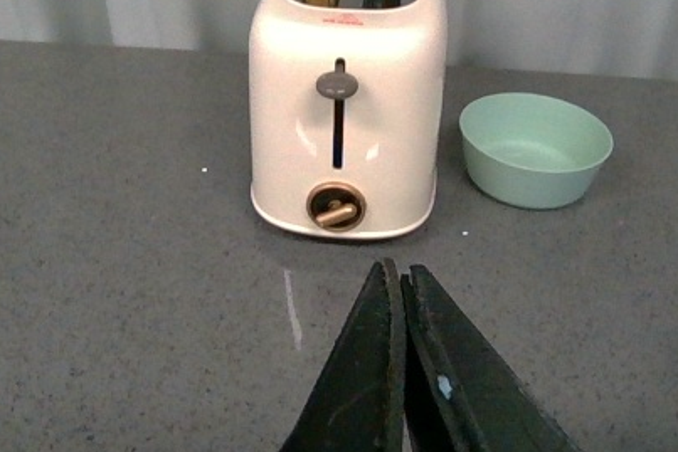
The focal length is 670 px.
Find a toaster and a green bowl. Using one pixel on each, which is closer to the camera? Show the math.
Toaster: pixel (344, 76), depth ≈ 38.4 cm
Green bowl: pixel (534, 148), depth ≈ 58.6 cm
Comparison: 38.4 < 58.6
Closer to the camera: toaster
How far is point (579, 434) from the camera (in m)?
0.350
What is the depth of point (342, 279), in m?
0.447
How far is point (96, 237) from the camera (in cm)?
48.0
